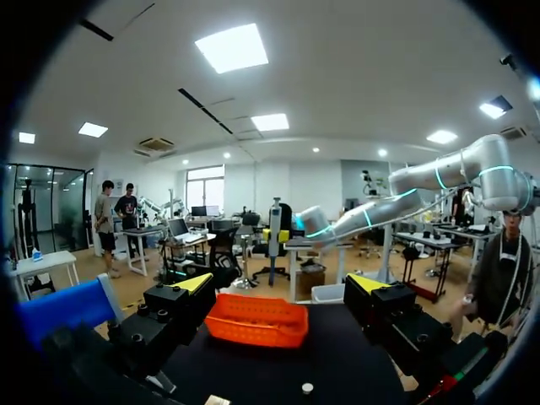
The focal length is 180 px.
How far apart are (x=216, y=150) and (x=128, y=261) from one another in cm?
323.0

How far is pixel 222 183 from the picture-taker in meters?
5.554

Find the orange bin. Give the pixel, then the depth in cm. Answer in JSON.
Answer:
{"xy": [258, 319], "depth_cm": 51.6}

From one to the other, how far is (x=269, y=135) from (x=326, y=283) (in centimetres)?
309.7

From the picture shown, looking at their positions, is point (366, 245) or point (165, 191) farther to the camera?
point (165, 191)

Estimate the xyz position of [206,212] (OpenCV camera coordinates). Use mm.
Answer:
(-2382, 43, 5587)

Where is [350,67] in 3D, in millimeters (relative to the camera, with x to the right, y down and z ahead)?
(805, -1601, 1403)

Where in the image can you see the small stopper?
(307, 388)

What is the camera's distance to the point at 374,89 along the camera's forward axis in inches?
67.50

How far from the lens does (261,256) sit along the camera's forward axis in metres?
3.719

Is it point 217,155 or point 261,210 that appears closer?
point 217,155

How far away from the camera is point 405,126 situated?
99.14 inches

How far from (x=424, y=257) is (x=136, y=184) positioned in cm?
750.8

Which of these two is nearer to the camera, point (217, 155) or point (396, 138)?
point (396, 138)

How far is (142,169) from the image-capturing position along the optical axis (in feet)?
13.085

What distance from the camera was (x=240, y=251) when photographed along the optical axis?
3.026 metres

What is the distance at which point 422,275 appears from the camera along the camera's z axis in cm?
214.8

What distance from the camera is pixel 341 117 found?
270.1cm

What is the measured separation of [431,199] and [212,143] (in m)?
6.933
